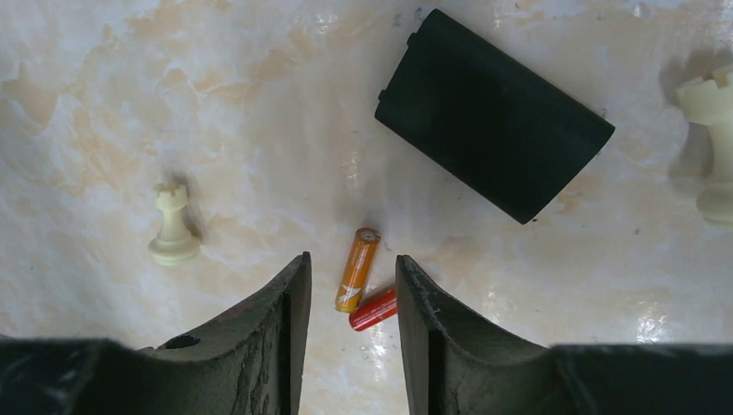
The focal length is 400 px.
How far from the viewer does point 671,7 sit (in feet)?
0.323

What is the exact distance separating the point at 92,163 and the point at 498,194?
0.693 ft

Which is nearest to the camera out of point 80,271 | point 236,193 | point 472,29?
point 472,29

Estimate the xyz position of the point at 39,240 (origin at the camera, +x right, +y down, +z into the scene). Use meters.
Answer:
(-0.234, 0.024, 0.283)

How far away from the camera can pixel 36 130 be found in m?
0.221

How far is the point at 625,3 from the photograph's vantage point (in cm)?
10.1

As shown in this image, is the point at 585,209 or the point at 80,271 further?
the point at 80,271

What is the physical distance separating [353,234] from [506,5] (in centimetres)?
10.1

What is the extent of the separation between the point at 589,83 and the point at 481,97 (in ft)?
0.097

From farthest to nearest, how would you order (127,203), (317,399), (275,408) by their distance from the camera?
(317,399) > (127,203) > (275,408)

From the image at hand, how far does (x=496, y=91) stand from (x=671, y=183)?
0.058m

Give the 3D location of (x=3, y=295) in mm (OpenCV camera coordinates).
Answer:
(-332, 80, 361)

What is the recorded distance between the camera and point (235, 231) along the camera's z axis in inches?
7.81

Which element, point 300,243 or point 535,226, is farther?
point 300,243

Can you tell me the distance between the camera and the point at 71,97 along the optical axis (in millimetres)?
197

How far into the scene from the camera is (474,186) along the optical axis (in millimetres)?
132

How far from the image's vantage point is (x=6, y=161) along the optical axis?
0.248 m

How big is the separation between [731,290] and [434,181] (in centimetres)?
9.8

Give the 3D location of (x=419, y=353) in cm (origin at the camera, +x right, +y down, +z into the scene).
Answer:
(1.2, 3.3, 9.1)

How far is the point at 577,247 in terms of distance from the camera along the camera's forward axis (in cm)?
13.7

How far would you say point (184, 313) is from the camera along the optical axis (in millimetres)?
255

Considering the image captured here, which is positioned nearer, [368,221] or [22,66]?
[368,221]
